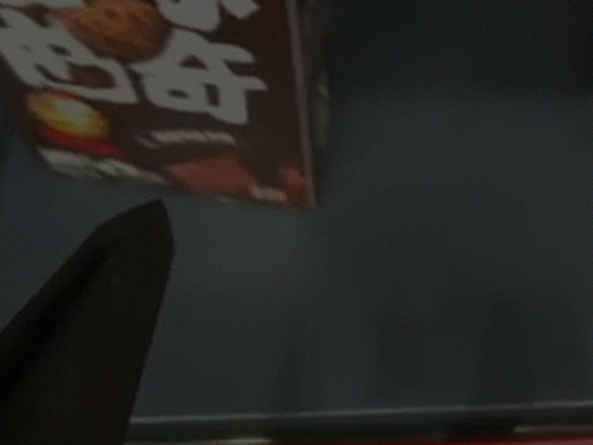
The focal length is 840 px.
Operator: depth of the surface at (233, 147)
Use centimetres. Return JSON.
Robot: {"answer_cm": 24.5}
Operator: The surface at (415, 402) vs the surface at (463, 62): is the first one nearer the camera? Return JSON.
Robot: {"answer": true}
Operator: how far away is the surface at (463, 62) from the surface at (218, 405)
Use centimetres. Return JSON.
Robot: {"answer_cm": 14.5}
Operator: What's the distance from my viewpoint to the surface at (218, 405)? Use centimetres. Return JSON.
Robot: {"answer_cm": 24.6}
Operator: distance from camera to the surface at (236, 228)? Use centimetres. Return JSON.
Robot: {"answer_cm": 27.1}
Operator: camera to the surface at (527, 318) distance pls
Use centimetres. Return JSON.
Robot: {"answer_cm": 24.9}
